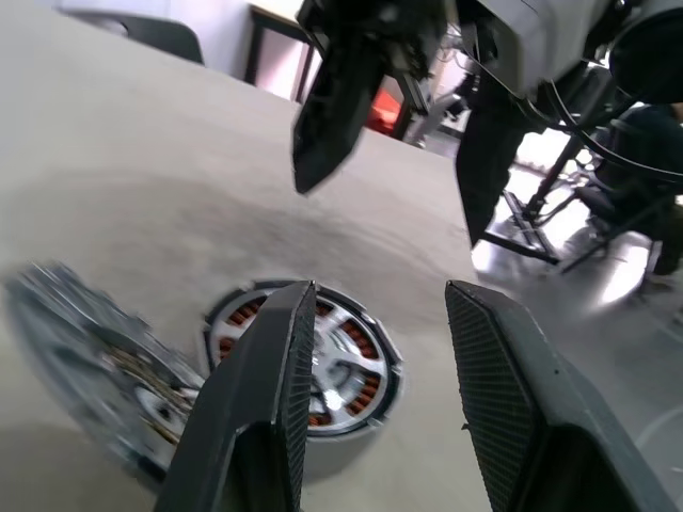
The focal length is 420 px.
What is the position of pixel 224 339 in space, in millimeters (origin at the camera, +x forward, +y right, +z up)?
(180, -52, -35)

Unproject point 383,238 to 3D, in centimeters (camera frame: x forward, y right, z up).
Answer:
(37.2, 3.4, 1.9)

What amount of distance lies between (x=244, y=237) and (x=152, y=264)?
7.2cm

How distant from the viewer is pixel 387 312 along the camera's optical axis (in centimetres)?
28.5

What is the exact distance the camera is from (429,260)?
36.7 cm

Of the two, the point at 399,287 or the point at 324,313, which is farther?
the point at 399,287

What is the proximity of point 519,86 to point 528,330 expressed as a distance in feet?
0.448

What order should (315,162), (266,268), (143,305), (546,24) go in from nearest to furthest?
(546,24) < (315,162) < (143,305) < (266,268)

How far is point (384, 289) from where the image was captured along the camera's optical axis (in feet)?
1.004

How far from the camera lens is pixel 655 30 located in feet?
0.797

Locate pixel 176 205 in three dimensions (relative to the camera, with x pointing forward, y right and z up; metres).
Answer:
(0.307, -0.124, 0.040)

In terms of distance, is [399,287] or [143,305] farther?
[399,287]

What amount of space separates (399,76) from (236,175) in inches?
8.34

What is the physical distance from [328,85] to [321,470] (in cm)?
16.8

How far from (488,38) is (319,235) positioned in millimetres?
199

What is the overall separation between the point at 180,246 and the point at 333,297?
0.378ft

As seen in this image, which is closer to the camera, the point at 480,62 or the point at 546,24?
the point at 546,24

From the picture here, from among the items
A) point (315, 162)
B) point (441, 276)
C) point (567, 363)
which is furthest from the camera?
point (441, 276)

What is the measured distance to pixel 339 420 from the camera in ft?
0.574

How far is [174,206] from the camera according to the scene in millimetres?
305

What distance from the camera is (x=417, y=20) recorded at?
179 millimetres

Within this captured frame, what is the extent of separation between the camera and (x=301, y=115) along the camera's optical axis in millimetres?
193

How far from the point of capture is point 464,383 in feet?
0.307
